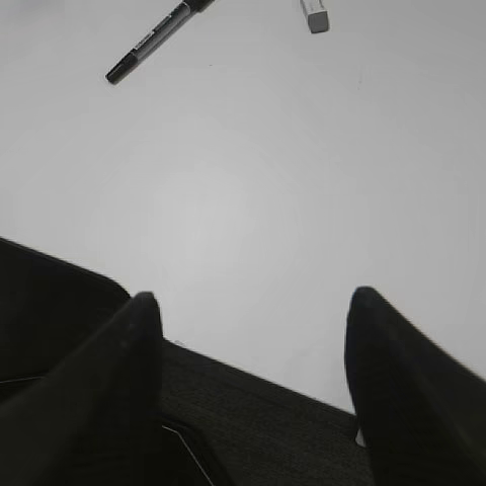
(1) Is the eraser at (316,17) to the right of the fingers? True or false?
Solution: true
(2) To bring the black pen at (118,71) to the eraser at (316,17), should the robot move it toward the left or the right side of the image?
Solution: right
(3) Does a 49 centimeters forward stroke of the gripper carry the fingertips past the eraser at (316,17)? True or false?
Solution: true
